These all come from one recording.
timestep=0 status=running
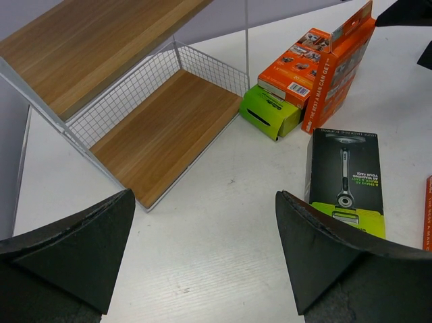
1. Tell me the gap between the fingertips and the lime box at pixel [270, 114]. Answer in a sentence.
It measures 348 mm.
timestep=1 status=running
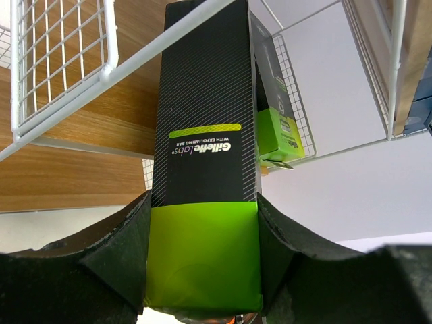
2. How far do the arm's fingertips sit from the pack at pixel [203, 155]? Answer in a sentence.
It's 28 mm.
